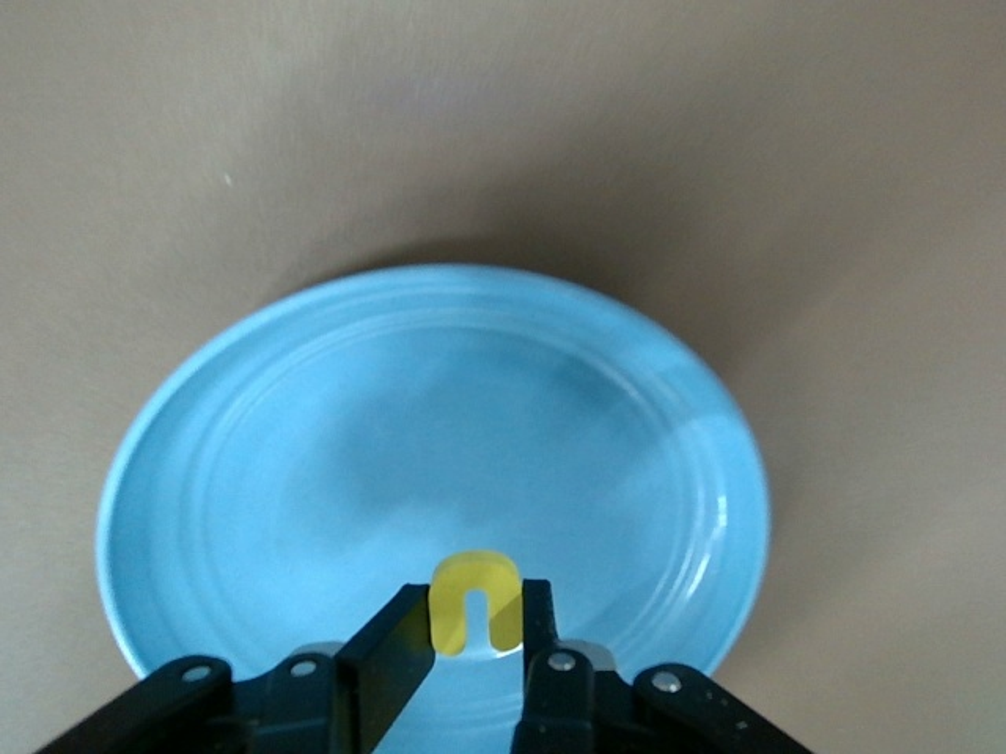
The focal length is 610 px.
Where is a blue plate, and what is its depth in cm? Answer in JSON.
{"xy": [426, 426], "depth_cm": 18.1}
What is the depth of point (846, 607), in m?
0.24
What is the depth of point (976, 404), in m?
0.21
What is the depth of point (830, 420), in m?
0.20
